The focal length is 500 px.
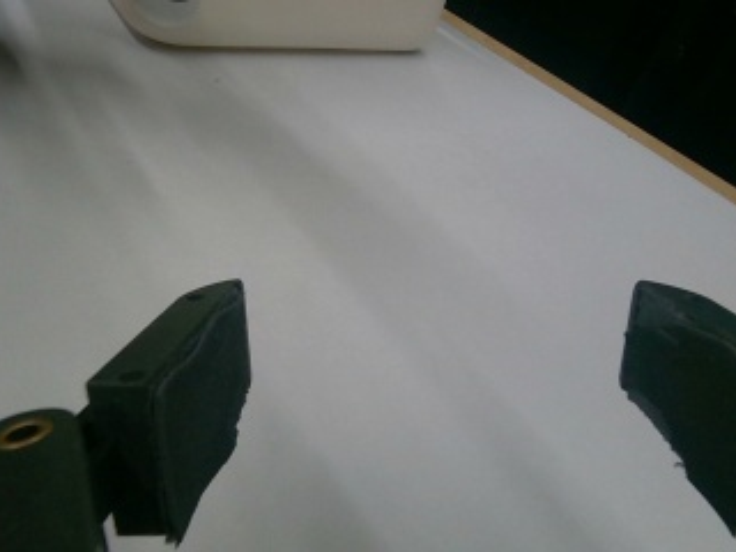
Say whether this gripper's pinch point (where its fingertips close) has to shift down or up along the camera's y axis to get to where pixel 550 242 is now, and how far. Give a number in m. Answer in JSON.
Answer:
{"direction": "up", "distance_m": 0.024}

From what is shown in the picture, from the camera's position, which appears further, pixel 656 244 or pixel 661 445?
pixel 656 244

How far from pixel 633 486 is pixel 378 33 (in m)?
0.35

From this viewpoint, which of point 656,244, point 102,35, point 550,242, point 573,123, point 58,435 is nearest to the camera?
point 58,435

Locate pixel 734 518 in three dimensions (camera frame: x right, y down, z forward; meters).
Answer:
(0.050, 0.033, 0.065)

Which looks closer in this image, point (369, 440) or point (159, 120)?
point (369, 440)

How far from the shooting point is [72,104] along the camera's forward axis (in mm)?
252

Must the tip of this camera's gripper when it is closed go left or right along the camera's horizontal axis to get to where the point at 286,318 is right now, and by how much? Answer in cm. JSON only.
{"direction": "left", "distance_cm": 4.4}

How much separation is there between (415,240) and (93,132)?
15.9 cm

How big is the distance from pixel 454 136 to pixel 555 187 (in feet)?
0.24

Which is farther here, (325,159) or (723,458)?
(325,159)

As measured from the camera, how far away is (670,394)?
0.08 m

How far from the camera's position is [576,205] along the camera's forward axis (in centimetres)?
29.4

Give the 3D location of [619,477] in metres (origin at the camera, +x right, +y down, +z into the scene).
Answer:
(0.085, 0.068, 0.164)

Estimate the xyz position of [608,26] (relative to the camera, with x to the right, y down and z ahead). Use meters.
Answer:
(0.644, -0.668, 1.296)

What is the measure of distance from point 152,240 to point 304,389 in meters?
0.09

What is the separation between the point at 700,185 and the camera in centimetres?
36.2

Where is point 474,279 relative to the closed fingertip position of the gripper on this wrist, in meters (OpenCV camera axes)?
(0.034, -0.005, 0.111)

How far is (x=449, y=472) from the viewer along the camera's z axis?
0.15 metres

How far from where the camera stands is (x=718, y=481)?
6.8 cm

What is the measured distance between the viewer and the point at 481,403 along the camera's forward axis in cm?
17.4

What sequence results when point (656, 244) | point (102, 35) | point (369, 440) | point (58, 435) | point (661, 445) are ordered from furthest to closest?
point (102, 35) → point (656, 244) → point (661, 445) → point (369, 440) → point (58, 435)

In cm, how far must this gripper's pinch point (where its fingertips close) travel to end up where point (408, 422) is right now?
6.5

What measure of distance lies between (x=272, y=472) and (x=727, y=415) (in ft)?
0.37

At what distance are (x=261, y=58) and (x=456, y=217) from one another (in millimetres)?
189

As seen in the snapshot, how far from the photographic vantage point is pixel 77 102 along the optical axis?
255mm

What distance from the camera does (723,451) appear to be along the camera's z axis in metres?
0.07
